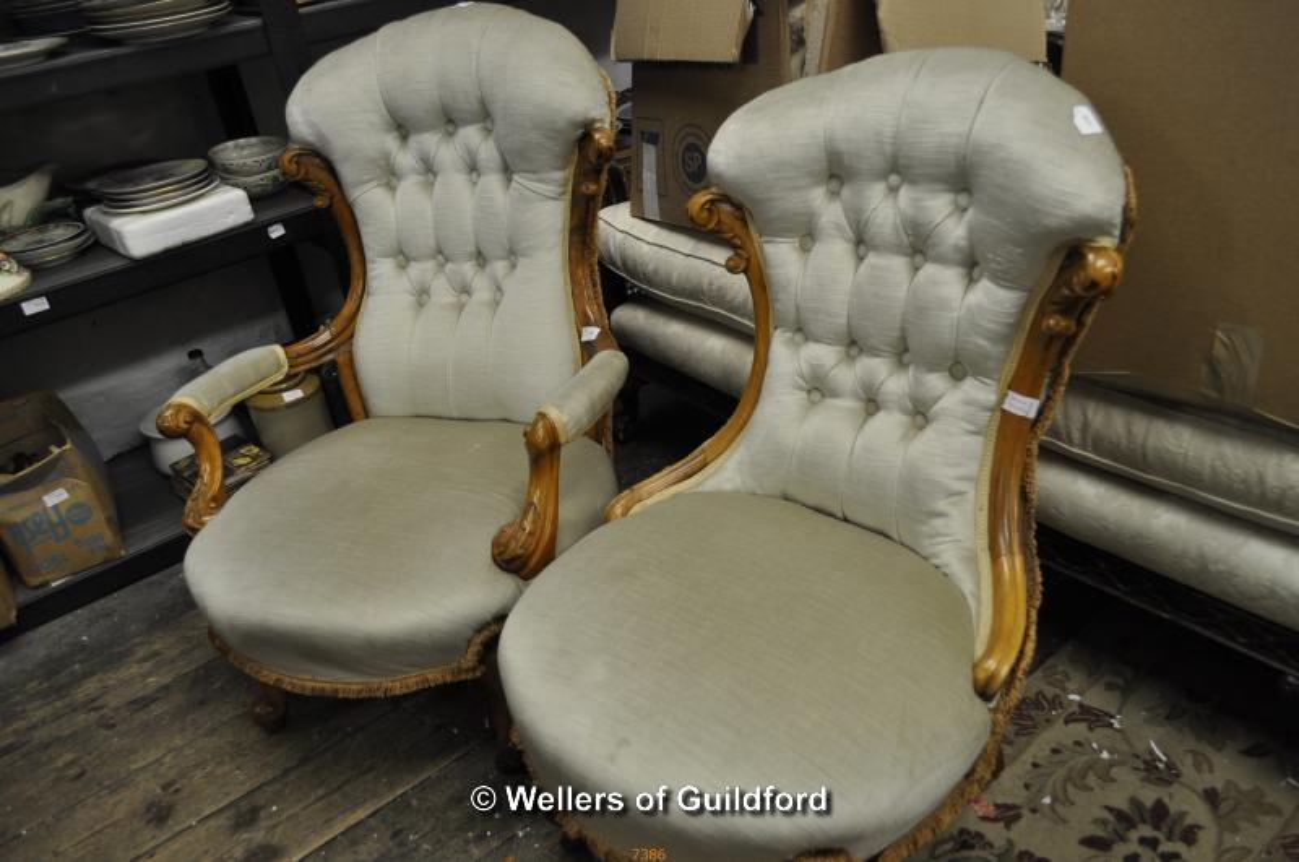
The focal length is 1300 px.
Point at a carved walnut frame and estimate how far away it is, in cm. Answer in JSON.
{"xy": [1010, 432], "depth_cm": 149.8}
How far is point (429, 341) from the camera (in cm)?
200.4
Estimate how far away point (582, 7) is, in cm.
290.8
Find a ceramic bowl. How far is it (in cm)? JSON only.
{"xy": [247, 156], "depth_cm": 233.3}
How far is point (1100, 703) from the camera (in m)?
1.85
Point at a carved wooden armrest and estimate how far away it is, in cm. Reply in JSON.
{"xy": [268, 357], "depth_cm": 196.6}
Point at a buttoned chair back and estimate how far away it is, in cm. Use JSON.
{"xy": [906, 283], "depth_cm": 155.7}
